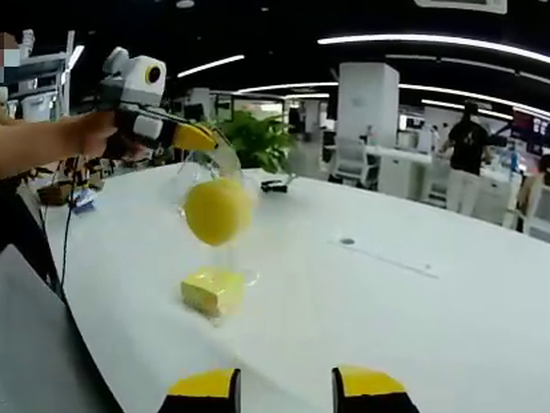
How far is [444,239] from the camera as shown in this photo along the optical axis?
71.5 centimetres

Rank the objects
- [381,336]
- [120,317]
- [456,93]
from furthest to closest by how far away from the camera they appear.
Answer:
[456,93] > [120,317] > [381,336]

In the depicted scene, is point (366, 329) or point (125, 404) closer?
point (125, 404)

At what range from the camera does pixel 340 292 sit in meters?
0.476

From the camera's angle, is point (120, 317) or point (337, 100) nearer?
point (120, 317)

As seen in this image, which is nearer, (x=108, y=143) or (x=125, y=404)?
(x=125, y=404)

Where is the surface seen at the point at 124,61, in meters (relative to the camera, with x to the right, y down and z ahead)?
(-0.185, -0.185, 0.280)

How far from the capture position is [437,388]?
25.2 centimetres

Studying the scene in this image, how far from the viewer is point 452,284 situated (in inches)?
18.96

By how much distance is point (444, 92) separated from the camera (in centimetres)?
507.4

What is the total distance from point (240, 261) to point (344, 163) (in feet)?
11.050

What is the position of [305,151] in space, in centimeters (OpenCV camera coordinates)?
(61.1, -113.1, 563.0)

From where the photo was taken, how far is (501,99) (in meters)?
4.414

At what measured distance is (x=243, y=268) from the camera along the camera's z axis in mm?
557

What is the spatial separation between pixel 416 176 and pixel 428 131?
2611 millimetres

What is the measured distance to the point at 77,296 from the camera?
1.420 ft

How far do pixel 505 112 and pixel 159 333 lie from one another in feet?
23.798

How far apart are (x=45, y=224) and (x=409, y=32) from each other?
4.447 m

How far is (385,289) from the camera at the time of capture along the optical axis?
18.85 inches

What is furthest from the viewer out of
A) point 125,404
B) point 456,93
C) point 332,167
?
point 456,93

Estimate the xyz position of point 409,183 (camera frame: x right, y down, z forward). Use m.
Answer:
(1.576, -0.314, 3.059)

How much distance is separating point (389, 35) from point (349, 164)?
2127mm

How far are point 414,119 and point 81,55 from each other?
6738 millimetres
